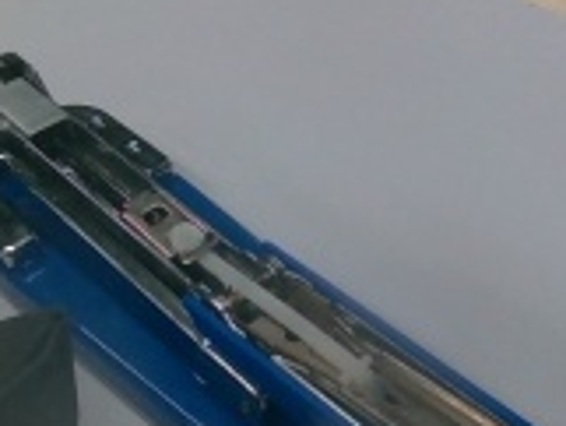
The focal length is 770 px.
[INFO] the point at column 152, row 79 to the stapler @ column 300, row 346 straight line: 15.6 centimetres
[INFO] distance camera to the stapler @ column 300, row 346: 15.1 centimetres
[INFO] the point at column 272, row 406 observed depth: 16.3 centimetres
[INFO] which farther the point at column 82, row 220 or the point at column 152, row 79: The point at column 152, row 79
